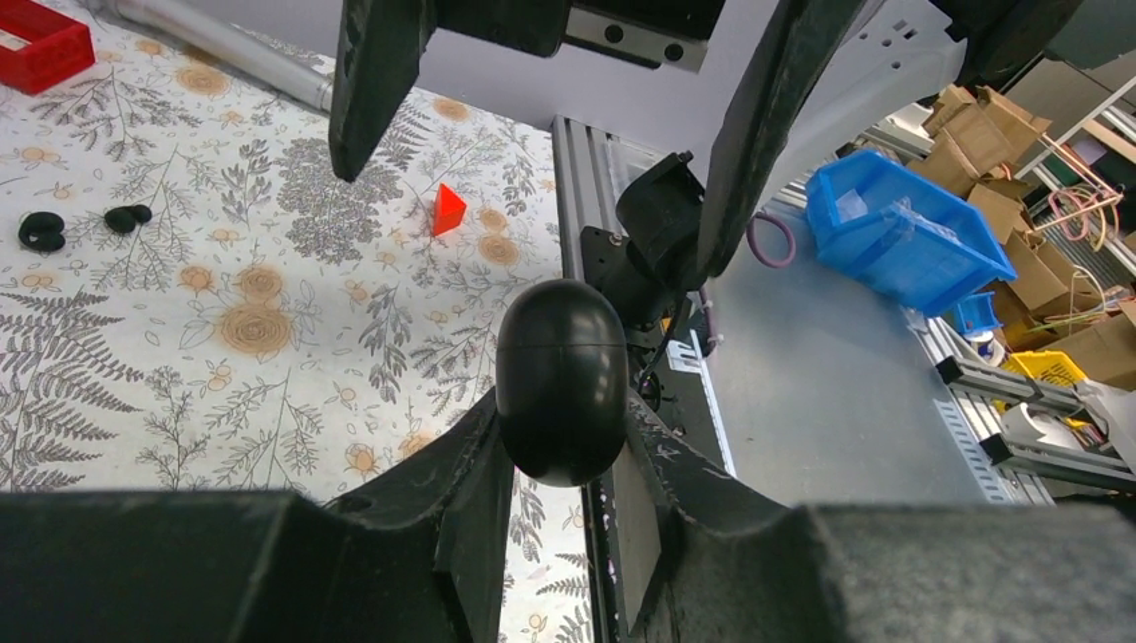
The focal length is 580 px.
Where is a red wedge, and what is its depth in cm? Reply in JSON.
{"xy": [446, 209], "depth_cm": 50.7}
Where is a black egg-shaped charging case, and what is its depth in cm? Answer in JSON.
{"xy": [560, 379], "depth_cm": 9.4}
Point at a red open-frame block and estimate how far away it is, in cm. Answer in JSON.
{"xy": [40, 40], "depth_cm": 41.9}
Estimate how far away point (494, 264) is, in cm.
51.8
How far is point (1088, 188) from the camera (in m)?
3.128
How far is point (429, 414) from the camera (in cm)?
39.9
